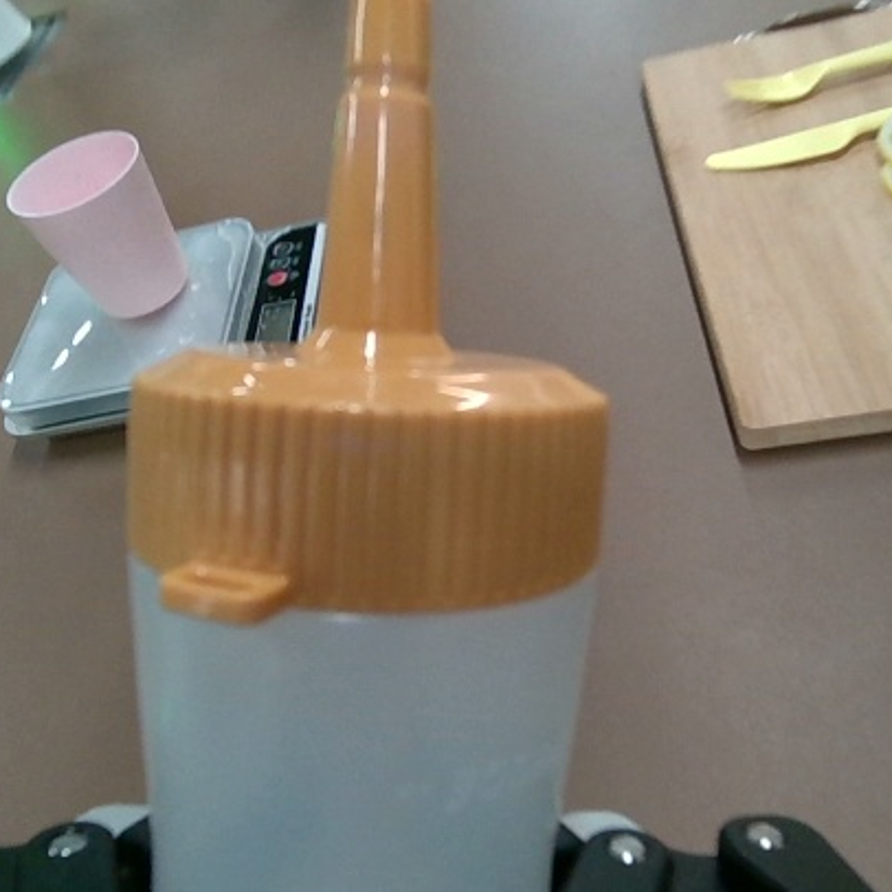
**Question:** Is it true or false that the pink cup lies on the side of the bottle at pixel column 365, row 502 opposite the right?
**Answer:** true

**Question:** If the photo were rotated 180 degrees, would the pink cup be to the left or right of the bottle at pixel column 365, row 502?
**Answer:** right

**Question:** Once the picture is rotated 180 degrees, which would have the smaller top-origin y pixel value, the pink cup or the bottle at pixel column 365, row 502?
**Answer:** the bottle

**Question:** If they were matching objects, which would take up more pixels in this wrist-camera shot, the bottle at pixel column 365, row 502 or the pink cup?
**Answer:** the bottle

